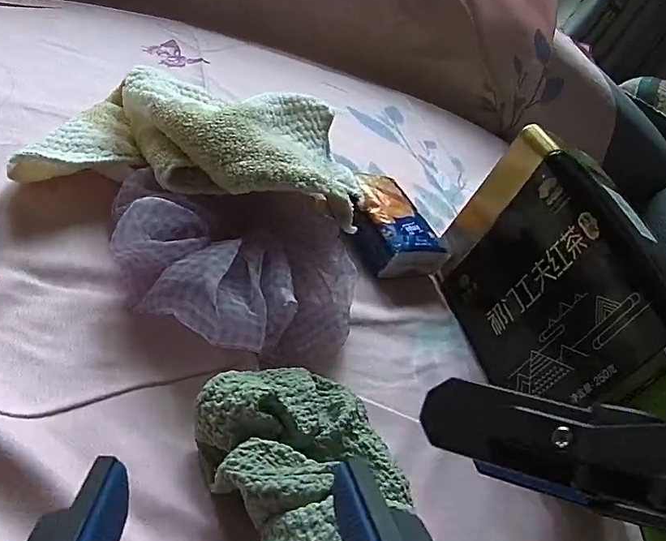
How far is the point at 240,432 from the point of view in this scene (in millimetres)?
158

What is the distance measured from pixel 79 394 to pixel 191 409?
43 mm

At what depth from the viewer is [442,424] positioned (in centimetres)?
11.8

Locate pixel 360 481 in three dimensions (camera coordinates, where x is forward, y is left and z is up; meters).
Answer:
(0.102, -0.007, -0.045)

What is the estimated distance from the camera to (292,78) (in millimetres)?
447

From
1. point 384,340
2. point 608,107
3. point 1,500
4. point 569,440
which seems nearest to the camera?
point 569,440

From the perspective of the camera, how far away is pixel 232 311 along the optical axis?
18.2 cm

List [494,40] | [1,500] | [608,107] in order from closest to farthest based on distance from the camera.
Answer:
1. [1,500]
2. [494,40]
3. [608,107]

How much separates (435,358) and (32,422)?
206mm

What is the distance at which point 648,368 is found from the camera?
212mm

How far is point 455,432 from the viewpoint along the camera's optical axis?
11.6cm

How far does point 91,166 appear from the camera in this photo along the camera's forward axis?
218 millimetres

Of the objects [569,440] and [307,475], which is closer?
[569,440]

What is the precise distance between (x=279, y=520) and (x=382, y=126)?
1.301 feet

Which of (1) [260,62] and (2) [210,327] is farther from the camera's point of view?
(1) [260,62]

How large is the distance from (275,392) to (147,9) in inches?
18.43

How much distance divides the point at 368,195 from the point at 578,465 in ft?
0.75

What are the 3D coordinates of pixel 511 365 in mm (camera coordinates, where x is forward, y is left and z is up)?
(268, -103, -50)

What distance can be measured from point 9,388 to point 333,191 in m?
0.16

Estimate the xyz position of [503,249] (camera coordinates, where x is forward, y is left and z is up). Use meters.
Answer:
(0.281, -0.100, 0.014)

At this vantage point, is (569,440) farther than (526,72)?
No

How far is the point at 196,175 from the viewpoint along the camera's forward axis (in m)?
0.21

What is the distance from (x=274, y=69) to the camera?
44.6cm
